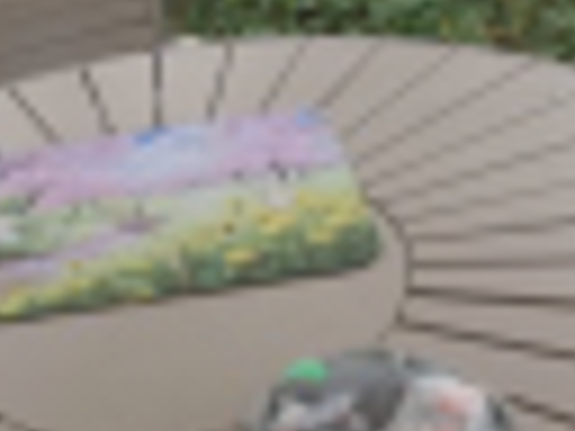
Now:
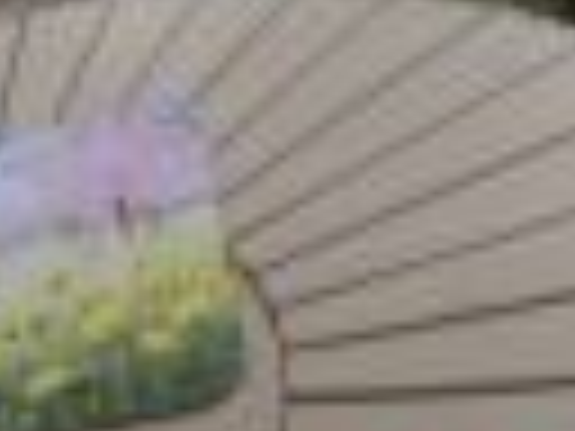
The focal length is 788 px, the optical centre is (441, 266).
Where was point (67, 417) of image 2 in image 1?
[258, 273]
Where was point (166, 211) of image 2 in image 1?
[311, 169]
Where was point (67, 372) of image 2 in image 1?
[253, 252]
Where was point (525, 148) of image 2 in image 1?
[564, 141]
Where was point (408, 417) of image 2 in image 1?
[494, 275]
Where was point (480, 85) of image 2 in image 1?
[530, 105]
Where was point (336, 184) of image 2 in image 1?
[433, 158]
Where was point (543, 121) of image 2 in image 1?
out of view
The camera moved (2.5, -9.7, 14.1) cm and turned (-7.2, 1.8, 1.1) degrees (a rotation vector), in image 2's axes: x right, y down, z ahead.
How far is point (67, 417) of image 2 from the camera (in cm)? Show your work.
Match in image 1: (258, 273)
Lens distortion: too large to triangulate
Depth by eye ≈ 25.1 cm
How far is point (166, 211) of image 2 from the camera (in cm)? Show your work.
Match in image 1: (311, 169)
Lens distortion: too large to triangulate
Depth by eye ≈ 33.9 cm
